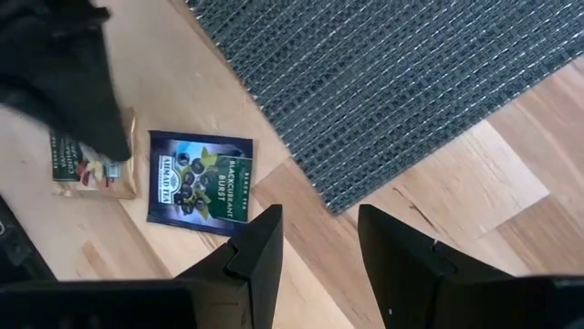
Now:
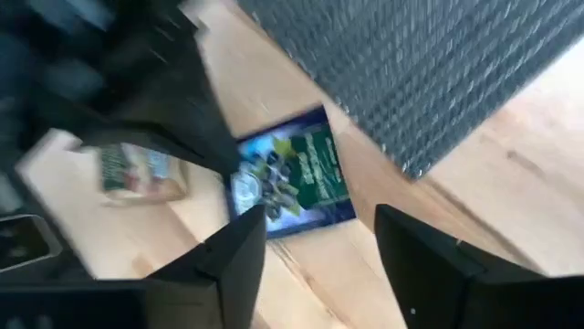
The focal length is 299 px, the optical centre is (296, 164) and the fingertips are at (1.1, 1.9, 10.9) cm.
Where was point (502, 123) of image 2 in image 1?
[410, 181]
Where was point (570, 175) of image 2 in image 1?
[451, 231]
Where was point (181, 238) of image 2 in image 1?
[129, 232]
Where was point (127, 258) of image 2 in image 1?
[77, 245]
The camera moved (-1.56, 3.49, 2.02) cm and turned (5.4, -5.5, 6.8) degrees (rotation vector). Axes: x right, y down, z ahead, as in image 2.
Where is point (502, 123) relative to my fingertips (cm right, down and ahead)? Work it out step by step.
Same point in image 1: (410, 181)
Lens distortion: small
Corrected for the turn = (410, 181) rotated by (-5.4, 5.5, -6.8) degrees = (448, 195)
Disparity in y = 195 - 123 = 72 px
Pixels from centre = 195 - 164 = 31 px
Depth = (focal length × move down - pixels from centre × move ahead) / disparity = (299 × 3.49 - 31 × 2.02) / 72 = (1043.51 - 62.62) / 72 = 980.89 / 72 = 13.6 cm
Right of the camera = (x - centre x) × depth / focal length = (502 - 296) × 13.6 / 299 = 9.4 cm
Down from the camera = (y - centre y) × depth / focal length = (123 - 164) × 13.6 / 299 = -1.9 cm
Offset = (right, down, depth) - fingertips = (9.4, -1.9, 13.6) - (1.1, 1.9, 10.9) = (8.3, -3.8, 2.7) cm
Would closing now pinch that exact spot? no
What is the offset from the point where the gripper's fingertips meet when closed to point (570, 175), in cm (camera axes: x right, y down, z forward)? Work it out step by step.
Same point in image 1: (451, 231)
Lens distortion: small
Corrected for the turn = (451, 231) rotated by (-5.4, 5.5, -6.8) degrees = (503, 244)
Disparity in y = 244 - 175 = 69 px
Pixels from centre = 244 - 164 = 80 px
Depth = (focal length × move down - pixels from centre × move ahead) / disparity = (299 × 3.49 - 80 × 2.02) / 69 = (1043.51 - 161.6) / 69 = 881.91 / 69 = 12.8 cm
Right of the camera ≈ 11.9 cm
Down from the camera ≈ 0.5 cm
Offset = (right, down, depth) - fingertips = (11.9, 0.5, 12.8) - (1.1, 1.9, 10.9) = (10.8, -1.4, 1.9) cm
Would closing now pinch that exact spot? no
